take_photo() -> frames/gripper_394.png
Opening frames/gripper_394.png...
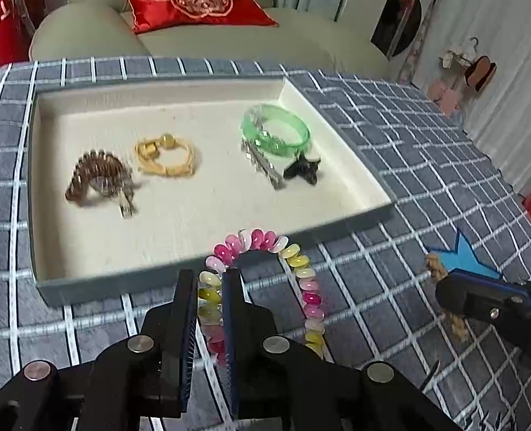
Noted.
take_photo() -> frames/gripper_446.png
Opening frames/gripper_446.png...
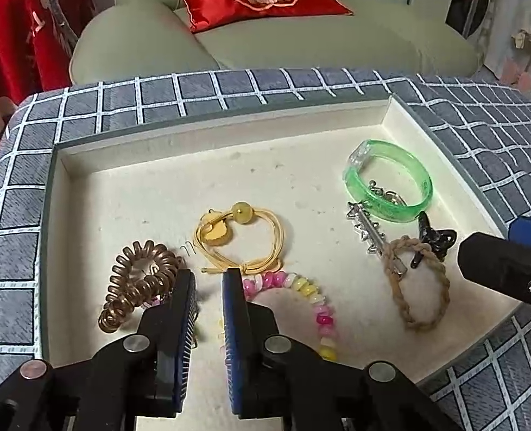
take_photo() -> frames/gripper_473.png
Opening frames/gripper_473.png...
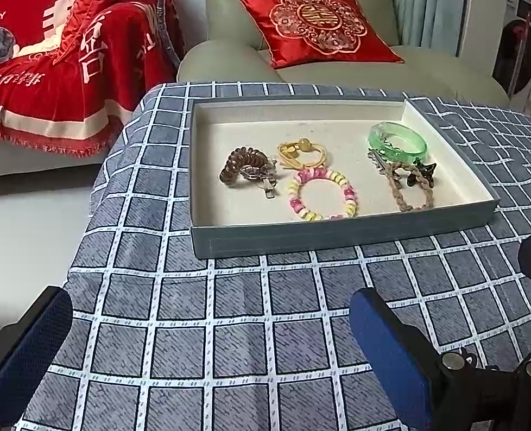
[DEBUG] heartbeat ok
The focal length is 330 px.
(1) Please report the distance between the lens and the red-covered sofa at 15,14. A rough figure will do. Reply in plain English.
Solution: 96 centimetres.
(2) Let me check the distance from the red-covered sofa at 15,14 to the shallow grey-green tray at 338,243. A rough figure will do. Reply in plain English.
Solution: 159 centimetres or so.
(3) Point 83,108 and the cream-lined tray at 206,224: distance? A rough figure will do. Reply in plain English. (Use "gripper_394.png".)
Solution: Looks like 18 centimetres.
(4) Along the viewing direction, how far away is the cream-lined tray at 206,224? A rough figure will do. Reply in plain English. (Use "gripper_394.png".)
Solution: Maybe 25 centimetres.
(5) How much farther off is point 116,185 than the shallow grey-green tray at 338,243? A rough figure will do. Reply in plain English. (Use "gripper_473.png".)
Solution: Estimated 4 centimetres.
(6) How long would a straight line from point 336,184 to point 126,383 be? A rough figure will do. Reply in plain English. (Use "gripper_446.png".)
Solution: Best guess: 21 centimetres.
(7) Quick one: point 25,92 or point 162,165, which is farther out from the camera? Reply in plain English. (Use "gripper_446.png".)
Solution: Looks like point 25,92.
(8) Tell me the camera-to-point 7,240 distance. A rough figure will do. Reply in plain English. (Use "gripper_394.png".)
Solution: I'd say 19 centimetres.
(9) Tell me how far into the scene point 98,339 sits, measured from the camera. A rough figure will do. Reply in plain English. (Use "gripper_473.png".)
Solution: Its depth is about 19 centimetres.
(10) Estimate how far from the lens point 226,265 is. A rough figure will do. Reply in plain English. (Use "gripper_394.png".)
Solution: 14 centimetres or so.
